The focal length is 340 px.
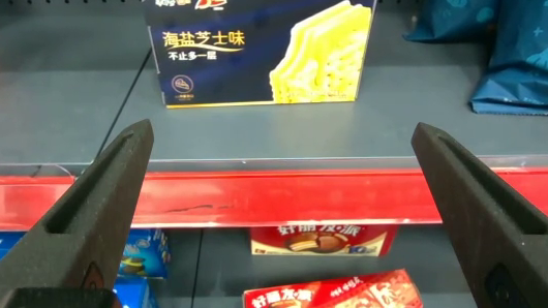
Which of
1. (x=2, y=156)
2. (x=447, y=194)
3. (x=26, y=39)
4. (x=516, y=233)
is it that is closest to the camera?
(x=516, y=233)

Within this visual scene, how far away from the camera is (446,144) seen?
0.374 ft

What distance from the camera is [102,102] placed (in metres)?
0.309

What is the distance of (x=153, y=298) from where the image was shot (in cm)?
56.4

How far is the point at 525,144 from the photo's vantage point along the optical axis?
0.274 meters

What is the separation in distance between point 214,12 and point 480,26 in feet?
0.987

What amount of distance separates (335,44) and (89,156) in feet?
0.734

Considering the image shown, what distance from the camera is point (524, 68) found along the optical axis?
289 millimetres

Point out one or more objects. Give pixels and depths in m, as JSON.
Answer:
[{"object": "navy cracker box", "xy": [257, 33], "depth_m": 0.279}]

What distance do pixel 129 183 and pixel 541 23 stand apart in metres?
0.330

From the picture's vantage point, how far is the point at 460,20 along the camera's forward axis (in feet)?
1.232

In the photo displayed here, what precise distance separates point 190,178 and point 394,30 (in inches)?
13.47

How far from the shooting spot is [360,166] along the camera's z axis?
263mm

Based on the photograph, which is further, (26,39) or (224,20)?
(26,39)

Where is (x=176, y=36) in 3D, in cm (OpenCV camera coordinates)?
(-8.0, -9.7, 27.0)

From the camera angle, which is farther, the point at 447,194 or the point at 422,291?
the point at 422,291

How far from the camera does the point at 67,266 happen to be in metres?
0.066

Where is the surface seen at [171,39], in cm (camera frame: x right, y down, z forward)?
(-8.5, -9.5, 27.1)
